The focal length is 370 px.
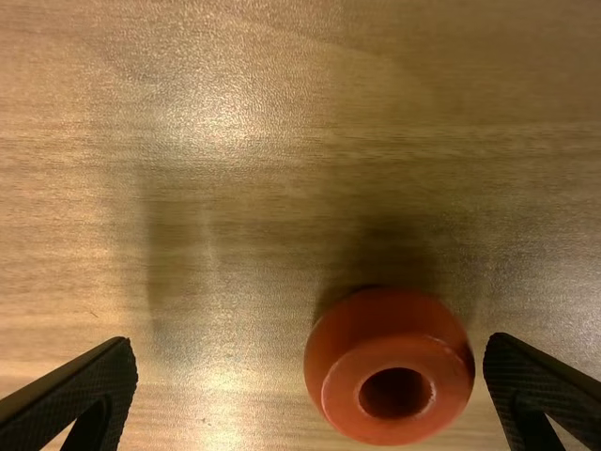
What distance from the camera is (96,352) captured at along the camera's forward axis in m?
0.072

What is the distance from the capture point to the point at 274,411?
0.118 meters

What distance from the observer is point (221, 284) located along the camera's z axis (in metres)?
0.100

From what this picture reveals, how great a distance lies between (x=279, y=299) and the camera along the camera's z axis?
0.101 meters

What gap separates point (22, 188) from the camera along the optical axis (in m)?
0.089

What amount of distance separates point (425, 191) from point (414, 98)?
0.072 ft

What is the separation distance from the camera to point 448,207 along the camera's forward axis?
9.0 centimetres

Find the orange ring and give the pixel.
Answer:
(392,369)

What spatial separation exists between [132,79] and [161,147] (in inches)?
0.60

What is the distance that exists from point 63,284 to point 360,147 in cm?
8.8

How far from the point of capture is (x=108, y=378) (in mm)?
70

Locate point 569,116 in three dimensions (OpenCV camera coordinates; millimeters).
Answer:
(60, -24, 82)

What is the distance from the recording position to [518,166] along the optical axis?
3.39 inches

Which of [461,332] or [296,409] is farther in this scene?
[296,409]

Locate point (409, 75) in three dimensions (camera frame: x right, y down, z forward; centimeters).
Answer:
(2.3, -3.2, 7.8)

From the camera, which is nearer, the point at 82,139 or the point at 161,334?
the point at 82,139

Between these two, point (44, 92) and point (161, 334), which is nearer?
point (44, 92)

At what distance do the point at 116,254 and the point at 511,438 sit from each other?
0.326ft
